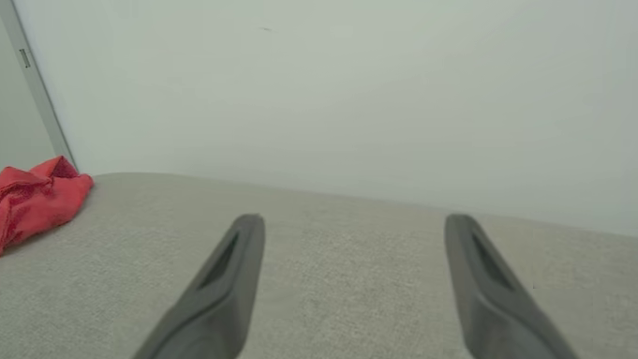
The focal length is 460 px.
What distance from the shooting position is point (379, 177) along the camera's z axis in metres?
0.683

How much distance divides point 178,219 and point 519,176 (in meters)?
0.419

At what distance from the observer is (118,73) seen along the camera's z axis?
2.913 feet

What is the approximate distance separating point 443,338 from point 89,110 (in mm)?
935

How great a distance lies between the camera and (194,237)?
0.442 metres

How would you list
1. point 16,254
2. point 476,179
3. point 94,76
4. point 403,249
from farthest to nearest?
point 94,76 > point 476,179 > point 16,254 > point 403,249

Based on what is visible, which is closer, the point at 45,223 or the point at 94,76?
the point at 45,223

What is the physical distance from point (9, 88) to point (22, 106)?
42 mm

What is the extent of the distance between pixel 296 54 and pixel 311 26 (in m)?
0.048

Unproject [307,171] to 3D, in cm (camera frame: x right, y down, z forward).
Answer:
(-1.7, -1.4, 75.1)

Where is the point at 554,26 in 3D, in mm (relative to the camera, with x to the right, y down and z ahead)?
(260, -169, 490)

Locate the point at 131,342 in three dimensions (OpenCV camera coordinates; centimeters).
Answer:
(-12.7, 11.1, 31.2)

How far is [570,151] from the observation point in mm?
532

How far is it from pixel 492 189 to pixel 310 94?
0.296 metres

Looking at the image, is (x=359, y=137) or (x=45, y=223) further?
(x=359, y=137)

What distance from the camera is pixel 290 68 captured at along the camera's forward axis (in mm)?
688

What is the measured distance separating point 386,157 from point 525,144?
0.634 feet

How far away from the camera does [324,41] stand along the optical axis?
25.28 inches

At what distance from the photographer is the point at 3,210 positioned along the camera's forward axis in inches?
18.23

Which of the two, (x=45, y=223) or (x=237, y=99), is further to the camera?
(x=237, y=99)

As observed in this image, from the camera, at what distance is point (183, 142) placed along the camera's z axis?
878 millimetres

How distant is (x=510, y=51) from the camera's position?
1.717 ft

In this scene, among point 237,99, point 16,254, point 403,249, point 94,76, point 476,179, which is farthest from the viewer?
point 94,76
